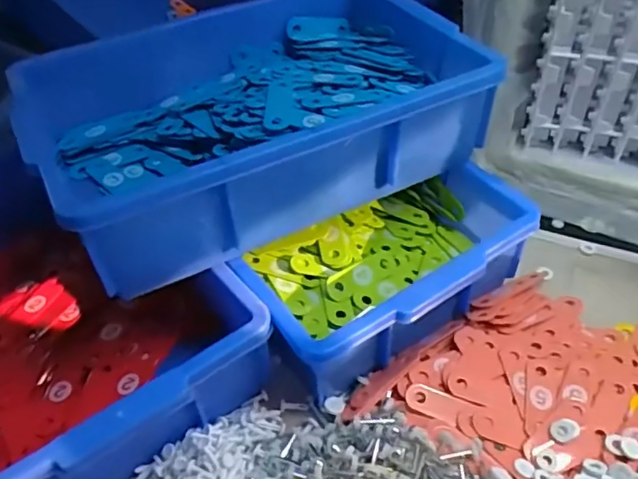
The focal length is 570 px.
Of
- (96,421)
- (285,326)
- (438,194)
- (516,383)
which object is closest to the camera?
(96,421)

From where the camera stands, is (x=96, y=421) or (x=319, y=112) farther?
(x=319, y=112)

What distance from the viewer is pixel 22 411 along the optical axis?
1.516 ft

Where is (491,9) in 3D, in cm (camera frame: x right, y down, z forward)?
(16.5, -22.0, 55.6)

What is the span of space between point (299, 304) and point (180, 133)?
21.0cm

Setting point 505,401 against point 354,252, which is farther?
point 354,252

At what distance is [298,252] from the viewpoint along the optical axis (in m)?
0.521

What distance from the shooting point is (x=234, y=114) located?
0.531 meters

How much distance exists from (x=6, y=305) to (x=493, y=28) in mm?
545

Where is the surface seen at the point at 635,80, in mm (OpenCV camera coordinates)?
(329, -165, 604)

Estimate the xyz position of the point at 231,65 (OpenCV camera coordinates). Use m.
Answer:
(-0.093, -0.185, 0.614)

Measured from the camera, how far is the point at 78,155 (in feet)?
1.834

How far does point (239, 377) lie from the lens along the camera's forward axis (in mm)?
452

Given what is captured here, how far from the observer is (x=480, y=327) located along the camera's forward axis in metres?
0.505

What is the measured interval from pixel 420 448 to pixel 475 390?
8.0cm

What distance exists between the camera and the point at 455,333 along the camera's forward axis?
0.495 metres

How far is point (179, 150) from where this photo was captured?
0.560 metres

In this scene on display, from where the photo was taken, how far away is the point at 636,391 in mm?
457

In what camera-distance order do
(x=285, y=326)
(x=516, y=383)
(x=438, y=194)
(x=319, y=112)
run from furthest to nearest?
(x=438, y=194), (x=319, y=112), (x=516, y=383), (x=285, y=326)

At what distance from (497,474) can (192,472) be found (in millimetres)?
220

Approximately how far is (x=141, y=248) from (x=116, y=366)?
0.475 feet

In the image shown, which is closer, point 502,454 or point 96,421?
point 96,421

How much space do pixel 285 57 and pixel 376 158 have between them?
0.209 metres
